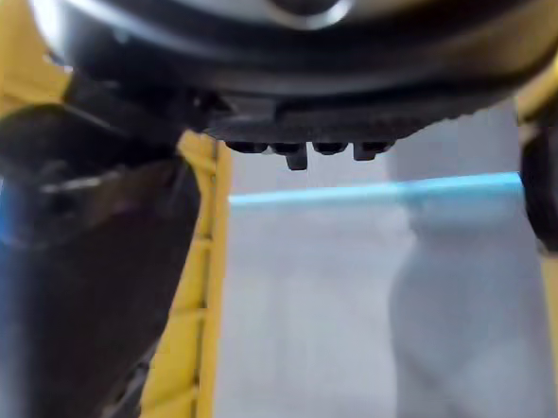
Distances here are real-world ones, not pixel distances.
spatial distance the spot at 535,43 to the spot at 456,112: 0.6 inches
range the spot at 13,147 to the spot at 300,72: 1.7 inches
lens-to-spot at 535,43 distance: 1.9 inches
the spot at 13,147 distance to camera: 1.5 inches
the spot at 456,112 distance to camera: 2.4 inches
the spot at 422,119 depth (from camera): 2.5 inches
